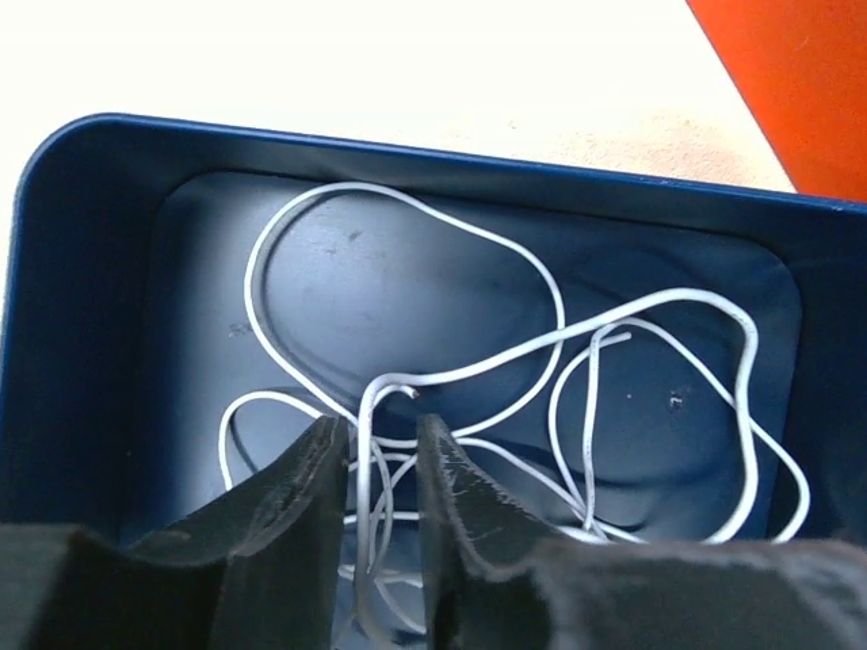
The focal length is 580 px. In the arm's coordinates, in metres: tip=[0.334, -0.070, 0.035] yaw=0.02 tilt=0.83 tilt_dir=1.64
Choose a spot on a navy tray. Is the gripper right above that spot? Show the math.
Navy tray: pixel (149, 197)
Going straight down, the gripper lands at: (386, 418)
Error right in the picture ≈ -0.062 m
Error up in the picture ≈ 0.059 m
Picture right, in the arm's axes = (cos(yaw), sin(yaw)) = (cos(0.02), sin(0.02)) = (1.000, 0.020)
Picture up, in the arm's axes = (-sin(yaw), cos(yaw)) = (-0.020, 1.000)
Move = error right × picture right + error up × picture up = -0.062 × (1.000, 0.020) + 0.059 × (-0.020, 1.000) = (-0.063, 0.058) m
New position = tip + move = (0.334, -0.070) + (-0.063, 0.058) = (0.271, -0.012) m
Distance to move = √((-0.063)² + 0.058²) = 0.086 m
Lined up (within 0.02 m)? 0.086 ≥ 0.02, so no
